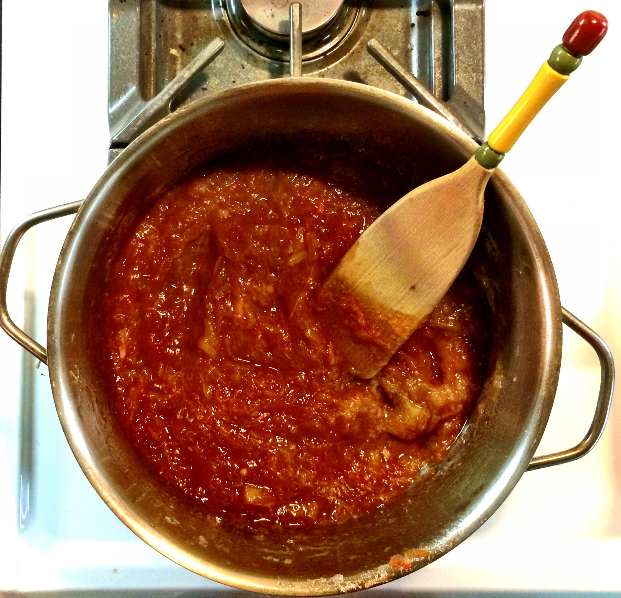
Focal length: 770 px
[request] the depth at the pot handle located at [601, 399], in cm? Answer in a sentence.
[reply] The distance from the camera to the pot handle located at [601, 399] is 48.6cm.
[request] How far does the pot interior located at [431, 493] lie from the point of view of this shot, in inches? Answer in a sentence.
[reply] The camera is separated from the pot interior located at [431, 493] by 20.4in.
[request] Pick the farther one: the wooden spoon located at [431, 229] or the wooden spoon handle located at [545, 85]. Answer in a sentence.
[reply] Of the wooden spoon located at [431, 229] and the wooden spoon handle located at [545, 85], the one farther from the camera is the wooden spoon.
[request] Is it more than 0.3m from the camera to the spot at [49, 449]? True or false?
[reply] True
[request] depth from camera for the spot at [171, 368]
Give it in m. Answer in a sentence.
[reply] From where the picture was taken, the spot at [171, 368] is about 0.511m away.
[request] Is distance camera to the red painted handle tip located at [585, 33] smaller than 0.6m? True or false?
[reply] True
